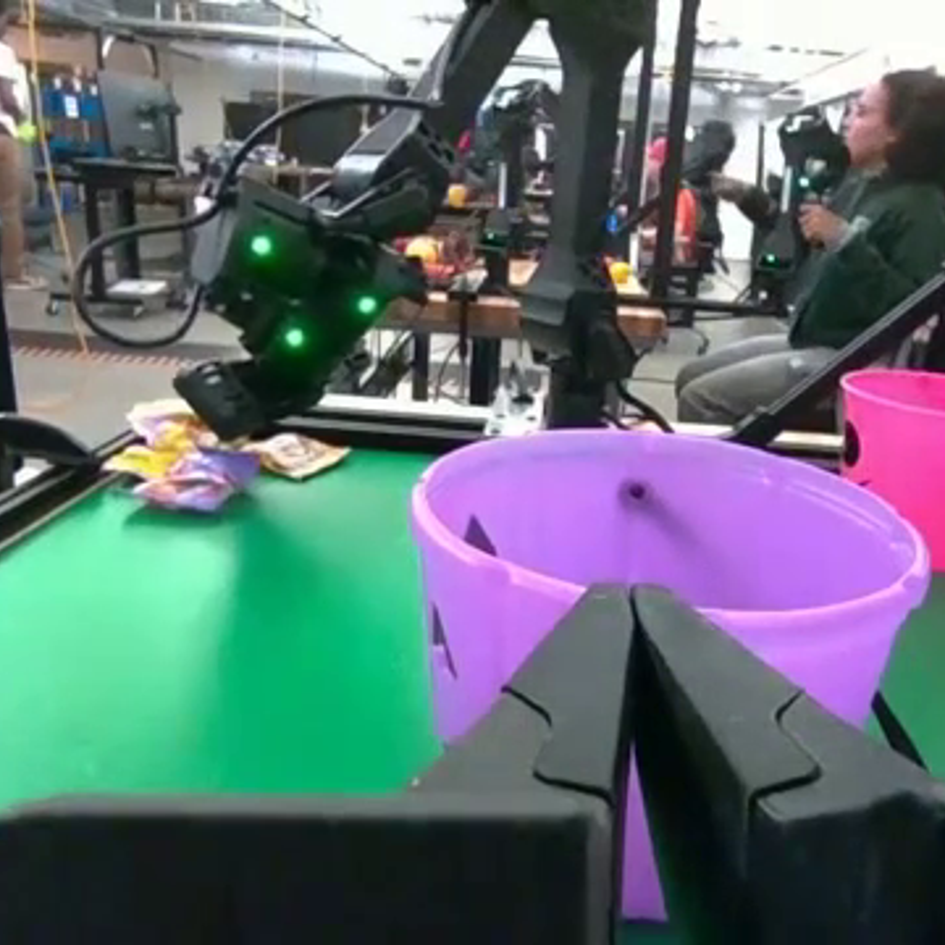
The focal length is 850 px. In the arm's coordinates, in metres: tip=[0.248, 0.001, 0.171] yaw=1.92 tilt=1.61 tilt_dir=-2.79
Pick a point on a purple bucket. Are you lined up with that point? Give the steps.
Purple bucket: at (557, 513)
Going straight down, the gripper lands: below the picture
Offset right in the picture ~ -0.008 m
Offset up in the picture ~ 0.255 m
Picture right, in the arm's axes = (cos(yaw), sin(yaw)) = (cos(1.92), sin(1.92)) = (-0.342, 0.940)
Picture up, in the arm's axes = (-sin(yaw), cos(yaw)) = (-0.940, -0.342)
Move = offset right * picture right + offset up * picture up = -0.008 * (-0.342, 0.940) + 0.255 * (-0.940, -0.342) = (-0.237, -0.095) m
Target = tip + move = (0.248, 0.001) + (-0.237, -0.095) = (0.011, -0.094) m
Length of the move = sqrt((-0.237)**2 + (-0.095)**2) = 0.255 m
Lined up (within 0.02 m)? 0.255 >= 0.02, so no
